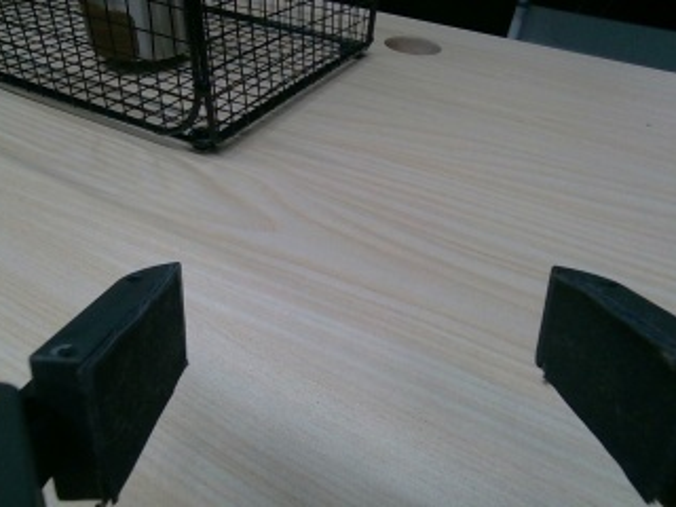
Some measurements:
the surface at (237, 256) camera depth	18.2cm
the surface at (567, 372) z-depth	9.0cm
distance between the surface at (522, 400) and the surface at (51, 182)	21.6cm
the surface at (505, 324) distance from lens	16.7cm
